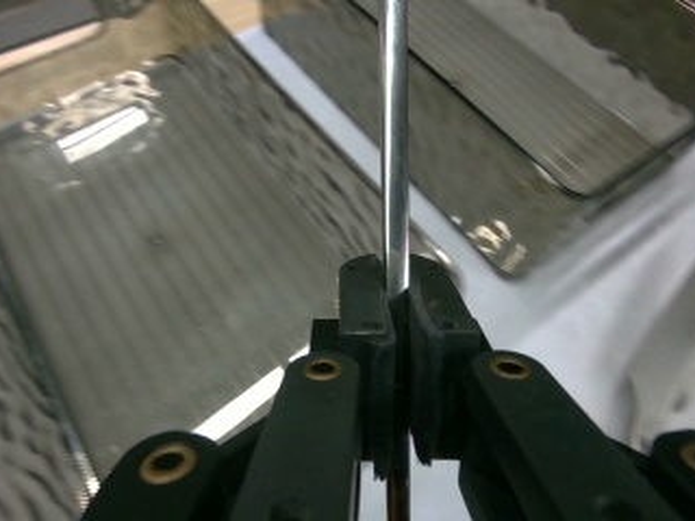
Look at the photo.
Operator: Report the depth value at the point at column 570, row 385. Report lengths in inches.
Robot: 8.7 in
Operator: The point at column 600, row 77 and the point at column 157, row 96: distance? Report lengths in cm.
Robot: 28.4 cm
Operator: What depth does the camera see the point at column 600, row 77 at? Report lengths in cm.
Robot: 30.2 cm
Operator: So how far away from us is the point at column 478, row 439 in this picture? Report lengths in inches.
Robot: 2.8 in
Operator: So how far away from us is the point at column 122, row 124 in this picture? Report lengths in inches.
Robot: 11.3 in
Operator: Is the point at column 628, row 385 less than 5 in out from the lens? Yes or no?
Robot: no
